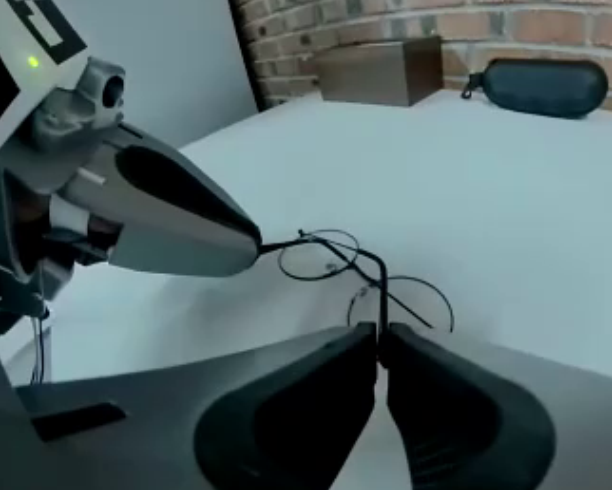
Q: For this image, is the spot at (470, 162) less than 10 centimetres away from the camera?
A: No
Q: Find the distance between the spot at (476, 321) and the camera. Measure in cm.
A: Maybe 13.6 centimetres.
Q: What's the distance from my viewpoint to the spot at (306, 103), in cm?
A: That's 52.1 centimetres.
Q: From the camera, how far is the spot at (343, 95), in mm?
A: Approximately 458 millimetres.
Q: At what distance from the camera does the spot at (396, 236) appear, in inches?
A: Roughly 7.9 inches from the viewpoint.
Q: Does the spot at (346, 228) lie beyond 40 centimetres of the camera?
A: No
